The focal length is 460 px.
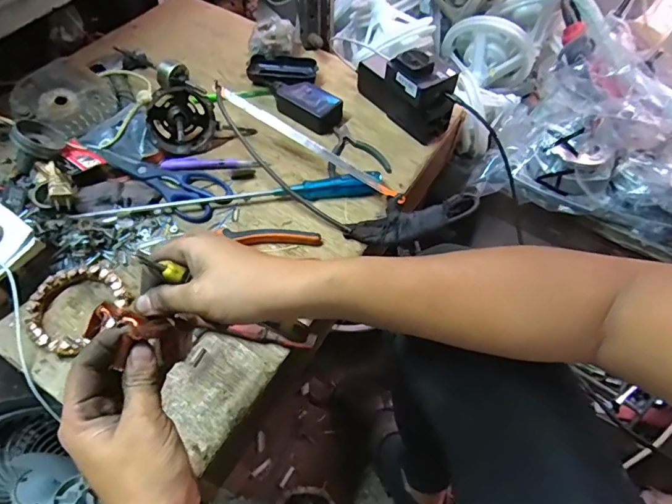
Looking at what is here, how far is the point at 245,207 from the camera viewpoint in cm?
59.7

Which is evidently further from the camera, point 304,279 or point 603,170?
point 603,170

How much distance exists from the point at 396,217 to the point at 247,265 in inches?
11.78

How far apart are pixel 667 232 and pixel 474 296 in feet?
2.143

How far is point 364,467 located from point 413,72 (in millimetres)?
600

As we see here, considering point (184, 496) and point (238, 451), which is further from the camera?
point (238, 451)

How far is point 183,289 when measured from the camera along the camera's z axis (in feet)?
0.986

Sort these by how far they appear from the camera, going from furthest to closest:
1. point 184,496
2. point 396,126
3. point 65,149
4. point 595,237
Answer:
point 595,237, point 396,126, point 65,149, point 184,496

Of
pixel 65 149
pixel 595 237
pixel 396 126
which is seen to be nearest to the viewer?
pixel 65 149

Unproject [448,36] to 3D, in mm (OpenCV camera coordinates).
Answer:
(212, -405, 859)

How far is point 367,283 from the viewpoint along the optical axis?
0.995ft

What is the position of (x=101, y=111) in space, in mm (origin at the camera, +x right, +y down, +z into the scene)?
(-341, -204, 665)

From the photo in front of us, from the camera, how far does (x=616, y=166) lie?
2.513 ft

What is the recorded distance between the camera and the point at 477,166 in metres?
0.813

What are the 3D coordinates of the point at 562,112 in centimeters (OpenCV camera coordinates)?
(38.6, -23.7, 77.7)

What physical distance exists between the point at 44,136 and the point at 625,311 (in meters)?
0.685

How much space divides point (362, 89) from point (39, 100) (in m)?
0.475

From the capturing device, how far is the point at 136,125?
62.8cm

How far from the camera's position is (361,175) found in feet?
1.973

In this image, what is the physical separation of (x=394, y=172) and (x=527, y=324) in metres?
0.375

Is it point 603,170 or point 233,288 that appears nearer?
point 233,288

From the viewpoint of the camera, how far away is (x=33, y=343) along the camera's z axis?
0.478 m

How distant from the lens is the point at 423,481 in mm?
591
